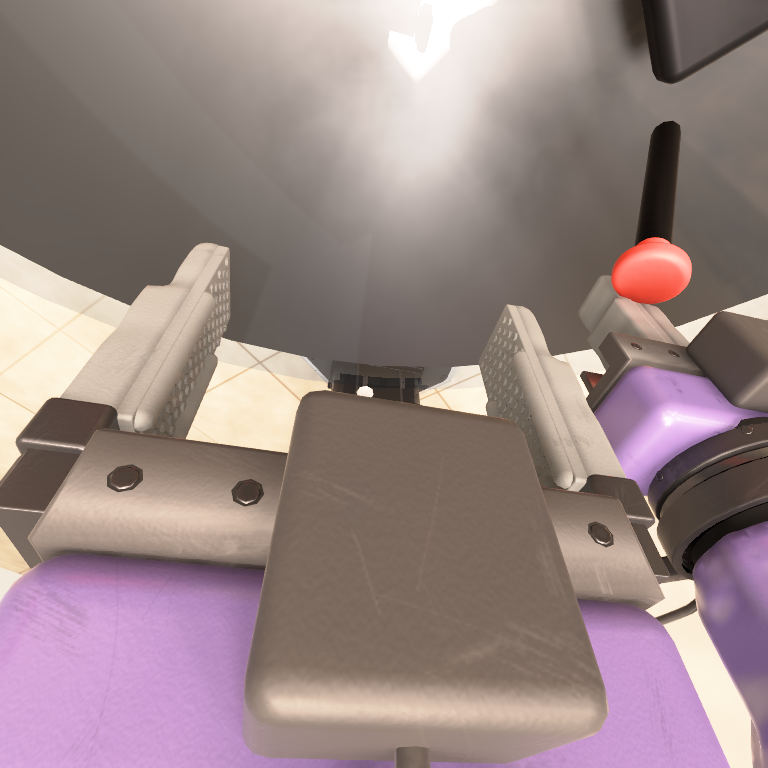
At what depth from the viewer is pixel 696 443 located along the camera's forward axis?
0.515ft

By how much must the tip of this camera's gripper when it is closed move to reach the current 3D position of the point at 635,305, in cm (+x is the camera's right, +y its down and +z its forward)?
(14.2, -1.6, 7.8)

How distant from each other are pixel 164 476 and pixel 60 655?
24mm

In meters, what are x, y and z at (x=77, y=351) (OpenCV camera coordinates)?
(-1.028, -0.109, 1.454)

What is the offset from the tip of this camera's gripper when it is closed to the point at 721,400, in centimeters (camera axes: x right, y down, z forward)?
(13.1, 3.3, 0.4)

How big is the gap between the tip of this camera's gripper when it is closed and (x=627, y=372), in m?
0.10

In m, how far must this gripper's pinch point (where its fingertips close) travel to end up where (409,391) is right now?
0.96

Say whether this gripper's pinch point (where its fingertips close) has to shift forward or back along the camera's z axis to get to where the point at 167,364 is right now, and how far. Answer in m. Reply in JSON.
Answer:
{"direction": "back", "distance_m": 0.059}

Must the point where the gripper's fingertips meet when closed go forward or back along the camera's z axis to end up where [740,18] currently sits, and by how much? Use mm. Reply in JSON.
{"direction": "forward", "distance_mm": 113}

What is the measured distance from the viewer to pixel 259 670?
0.110 ft

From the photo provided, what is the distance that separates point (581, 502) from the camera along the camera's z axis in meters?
0.08

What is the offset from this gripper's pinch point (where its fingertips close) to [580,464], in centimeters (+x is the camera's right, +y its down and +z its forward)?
(5.3, 4.6, -5.3)

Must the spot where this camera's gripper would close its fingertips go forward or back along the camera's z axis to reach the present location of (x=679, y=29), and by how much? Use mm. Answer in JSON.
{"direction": "forward", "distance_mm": 117}

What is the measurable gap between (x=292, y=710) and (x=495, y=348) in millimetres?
137

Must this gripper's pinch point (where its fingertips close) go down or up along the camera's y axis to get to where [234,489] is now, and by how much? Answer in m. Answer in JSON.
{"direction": "down", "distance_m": 0.043}

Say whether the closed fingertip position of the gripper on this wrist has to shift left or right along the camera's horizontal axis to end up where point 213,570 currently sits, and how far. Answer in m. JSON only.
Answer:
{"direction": "left", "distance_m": 0.017}

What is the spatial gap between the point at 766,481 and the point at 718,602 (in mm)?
42

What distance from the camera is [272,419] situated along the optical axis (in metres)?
1.69

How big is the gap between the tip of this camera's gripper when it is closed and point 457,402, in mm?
1504

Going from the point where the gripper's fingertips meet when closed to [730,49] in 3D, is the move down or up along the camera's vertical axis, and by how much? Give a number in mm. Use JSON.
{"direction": "up", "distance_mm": 190}
